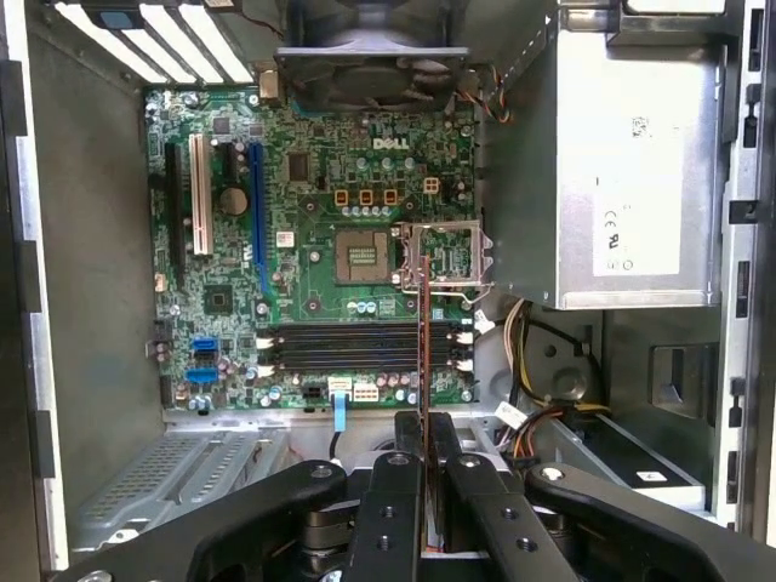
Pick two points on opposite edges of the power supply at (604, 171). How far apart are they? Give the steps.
True span: about 12.7 cm
Edge pixels: (604, 34), (604, 307)
Apparent span = 307 - 34 = 273 px
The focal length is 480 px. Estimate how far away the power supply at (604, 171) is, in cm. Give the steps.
Depth = focal length * true span / apparent span = 480 * 12.7 / 273 = 22.3 cm
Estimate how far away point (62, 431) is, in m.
0.26
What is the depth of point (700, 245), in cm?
23.1
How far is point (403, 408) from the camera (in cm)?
38.0
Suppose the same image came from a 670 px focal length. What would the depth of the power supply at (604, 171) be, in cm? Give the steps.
Depth = focal length * true span / apparent span = 670 * 12.7 / 273 = 31.2 cm
